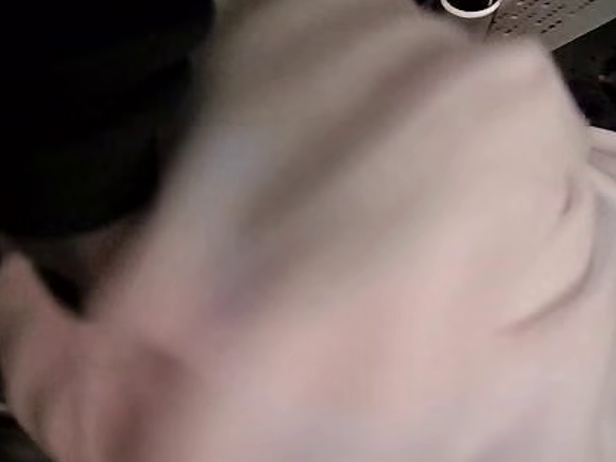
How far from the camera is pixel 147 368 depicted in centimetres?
7.6

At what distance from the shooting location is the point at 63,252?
75 mm

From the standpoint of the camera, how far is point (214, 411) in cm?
7.3

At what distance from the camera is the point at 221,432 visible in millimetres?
73

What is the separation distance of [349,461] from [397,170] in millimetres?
47

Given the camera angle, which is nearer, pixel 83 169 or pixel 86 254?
pixel 83 169

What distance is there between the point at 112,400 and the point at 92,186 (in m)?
0.045

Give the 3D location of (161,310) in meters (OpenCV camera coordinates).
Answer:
(-0.023, 0.012, 0.072)

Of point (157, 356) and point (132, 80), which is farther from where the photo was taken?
point (157, 356)

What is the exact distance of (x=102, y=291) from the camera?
74 mm

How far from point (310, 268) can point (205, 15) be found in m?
0.038

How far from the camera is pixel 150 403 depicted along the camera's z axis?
0.077 metres

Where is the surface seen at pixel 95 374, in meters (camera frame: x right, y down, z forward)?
(-0.037, 0.025, 0.081)

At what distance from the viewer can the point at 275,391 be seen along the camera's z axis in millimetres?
72

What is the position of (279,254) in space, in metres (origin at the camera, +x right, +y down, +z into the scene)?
(-0.004, 0.004, 0.071)

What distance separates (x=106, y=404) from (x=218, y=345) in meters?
0.027

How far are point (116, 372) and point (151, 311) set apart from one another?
16 mm

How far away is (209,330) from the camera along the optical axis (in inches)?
2.83

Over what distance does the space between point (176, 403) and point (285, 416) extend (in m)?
0.018

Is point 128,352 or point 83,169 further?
point 128,352

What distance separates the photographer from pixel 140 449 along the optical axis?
7.9cm
